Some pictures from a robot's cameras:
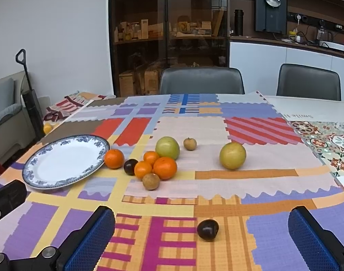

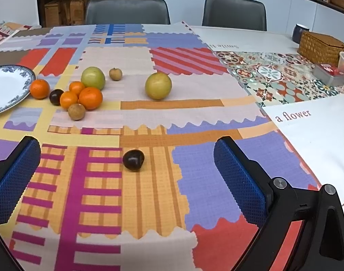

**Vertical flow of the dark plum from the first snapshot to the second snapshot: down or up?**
up

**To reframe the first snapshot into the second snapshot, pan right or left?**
right

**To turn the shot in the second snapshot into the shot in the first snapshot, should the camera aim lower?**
no

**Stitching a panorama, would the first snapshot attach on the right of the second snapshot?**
no

